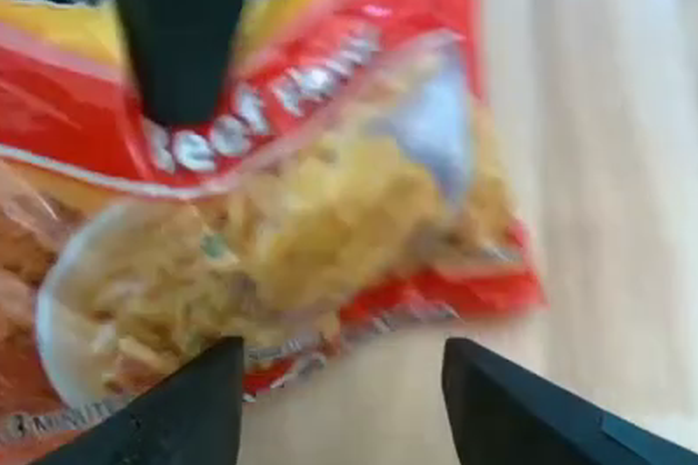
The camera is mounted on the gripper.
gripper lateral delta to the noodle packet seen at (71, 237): 46 millimeters to the left
